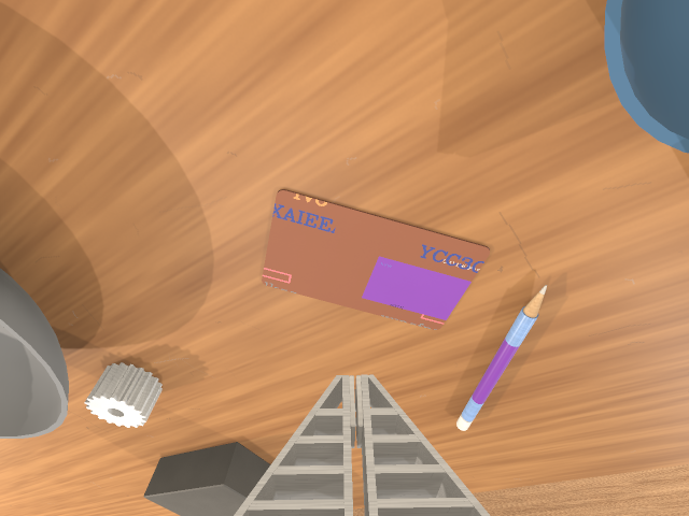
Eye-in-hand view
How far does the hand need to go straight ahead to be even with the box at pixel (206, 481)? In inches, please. Roughly 2.2 in
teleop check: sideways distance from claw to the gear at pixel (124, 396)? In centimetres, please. 12.8 cm to the left
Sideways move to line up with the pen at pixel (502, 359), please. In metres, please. 0.072 m to the right
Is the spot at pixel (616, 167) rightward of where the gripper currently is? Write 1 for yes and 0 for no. 1
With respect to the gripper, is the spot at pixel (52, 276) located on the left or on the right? Left
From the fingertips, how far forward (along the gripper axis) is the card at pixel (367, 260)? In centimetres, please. Roughly 6.4 cm
